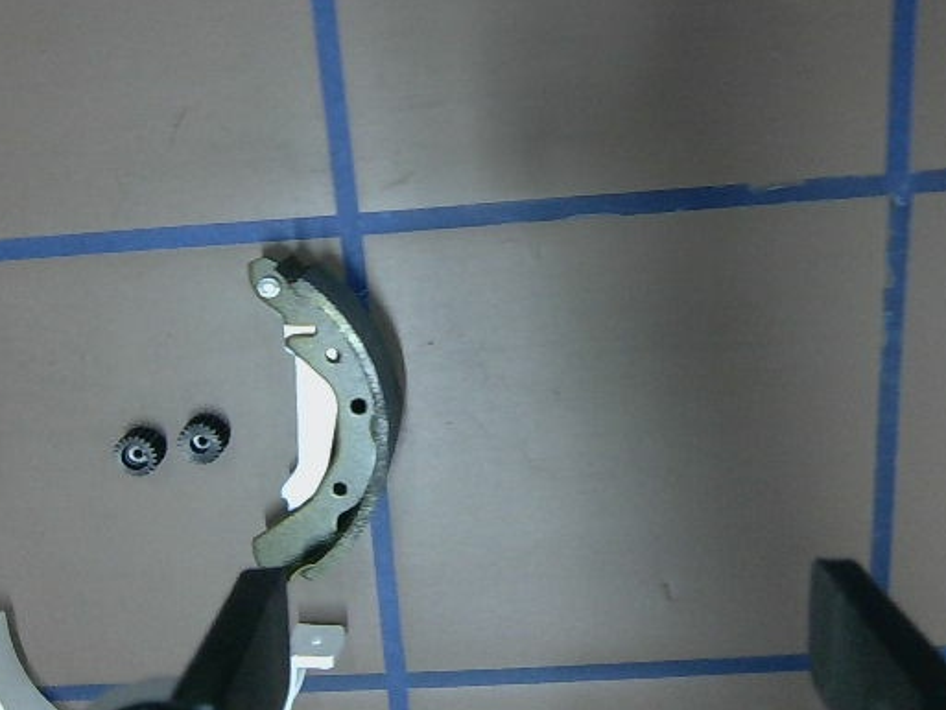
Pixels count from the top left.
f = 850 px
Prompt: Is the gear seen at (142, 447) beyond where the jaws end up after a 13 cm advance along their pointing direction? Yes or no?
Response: yes

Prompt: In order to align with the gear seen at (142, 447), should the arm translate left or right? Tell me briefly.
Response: My answer: left.

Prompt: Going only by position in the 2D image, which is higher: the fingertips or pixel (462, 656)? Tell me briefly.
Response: In the 2D image, the fingertips appear higher than pixel (462, 656).

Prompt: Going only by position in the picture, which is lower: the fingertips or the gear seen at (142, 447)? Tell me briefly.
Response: In the picture, the fingertips appear lower than the gear seen at (142, 447).

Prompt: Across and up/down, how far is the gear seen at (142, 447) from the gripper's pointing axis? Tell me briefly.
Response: Move 17.3 cm left and 5.2 cm down.

